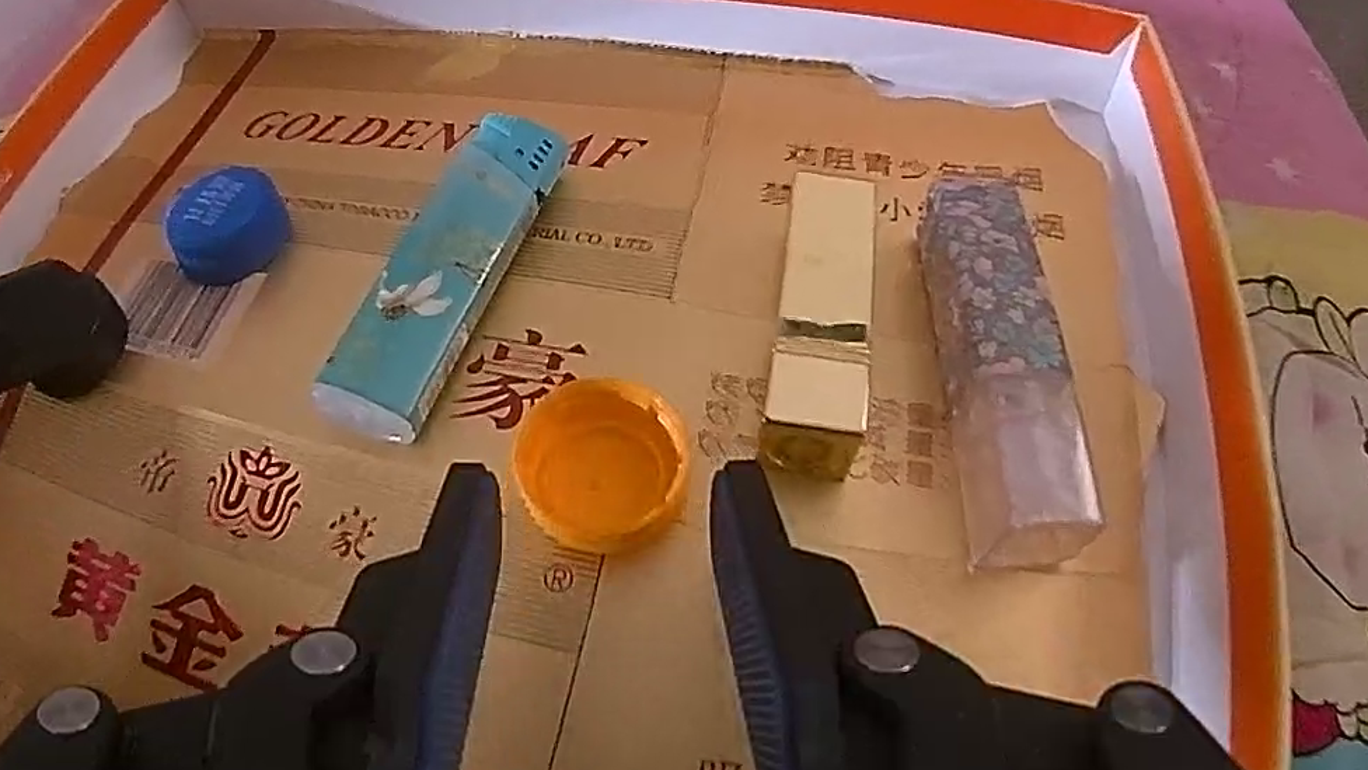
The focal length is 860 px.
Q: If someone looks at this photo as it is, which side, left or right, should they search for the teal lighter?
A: left
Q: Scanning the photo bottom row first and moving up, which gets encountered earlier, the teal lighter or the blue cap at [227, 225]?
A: the teal lighter
